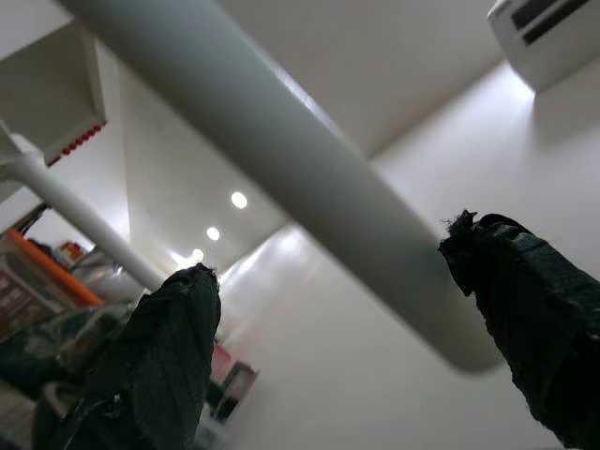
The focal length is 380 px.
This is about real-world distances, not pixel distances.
So how far is the spot at 115,357 from the spot at 148,384?

around 9mm

i need the depth for the spot at 543,359

around 70mm

How far apart, point to point, are the spot at 460,234 and the spot at 543,359?

around 34mm

I need to know if the spot at 539,324 is closer than 100mm to the camera.

yes

What distance is the spot at 460,234 from the camera at?

around 96mm

